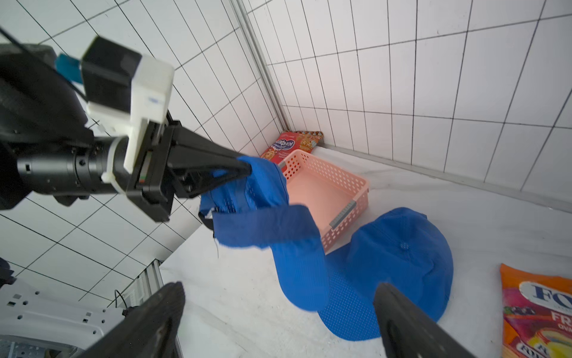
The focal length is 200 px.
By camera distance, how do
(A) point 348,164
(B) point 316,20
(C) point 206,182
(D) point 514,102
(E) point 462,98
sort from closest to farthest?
(C) point 206,182, (D) point 514,102, (E) point 462,98, (B) point 316,20, (A) point 348,164

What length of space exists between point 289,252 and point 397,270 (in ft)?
0.766

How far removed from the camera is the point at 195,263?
65.2cm

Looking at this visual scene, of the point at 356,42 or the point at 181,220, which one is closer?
the point at 356,42

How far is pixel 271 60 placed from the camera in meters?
0.740

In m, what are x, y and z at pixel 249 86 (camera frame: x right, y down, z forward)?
(-0.111, -0.335, 0.782)

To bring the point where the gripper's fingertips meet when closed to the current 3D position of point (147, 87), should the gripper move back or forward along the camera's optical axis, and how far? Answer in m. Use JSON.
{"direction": "forward", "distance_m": 0.040}

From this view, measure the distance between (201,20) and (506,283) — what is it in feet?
3.016

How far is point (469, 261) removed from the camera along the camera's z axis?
1.222 ft

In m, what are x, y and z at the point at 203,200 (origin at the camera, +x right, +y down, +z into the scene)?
(-0.088, 0.023, 0.238)

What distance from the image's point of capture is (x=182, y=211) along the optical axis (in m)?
0.753

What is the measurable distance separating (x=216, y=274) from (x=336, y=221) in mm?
384

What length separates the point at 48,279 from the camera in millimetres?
559

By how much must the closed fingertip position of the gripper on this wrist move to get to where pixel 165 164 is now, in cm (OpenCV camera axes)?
(-10.3, -6.3, 8.7)

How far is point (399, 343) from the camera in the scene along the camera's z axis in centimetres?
7.9

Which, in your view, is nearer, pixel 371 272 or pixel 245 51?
pixel 371 272

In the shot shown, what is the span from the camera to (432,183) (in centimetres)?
50.1

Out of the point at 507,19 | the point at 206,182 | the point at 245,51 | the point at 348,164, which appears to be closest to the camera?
the point at 206,182

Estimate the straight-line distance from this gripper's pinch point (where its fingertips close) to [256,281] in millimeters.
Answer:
473

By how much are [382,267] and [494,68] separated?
0.372m

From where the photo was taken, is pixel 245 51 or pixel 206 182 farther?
pixel 245 51

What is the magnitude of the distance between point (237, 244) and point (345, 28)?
527 millimetres

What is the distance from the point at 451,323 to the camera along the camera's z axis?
1.082ft

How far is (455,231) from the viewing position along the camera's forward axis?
1.354ft

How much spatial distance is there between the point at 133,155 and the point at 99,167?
1.78 inches

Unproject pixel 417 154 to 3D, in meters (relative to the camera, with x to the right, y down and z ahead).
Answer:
(0.385, -0.063, 0.549)

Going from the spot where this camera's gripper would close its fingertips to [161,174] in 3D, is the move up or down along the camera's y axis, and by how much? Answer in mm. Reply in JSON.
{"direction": "up", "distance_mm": 55}
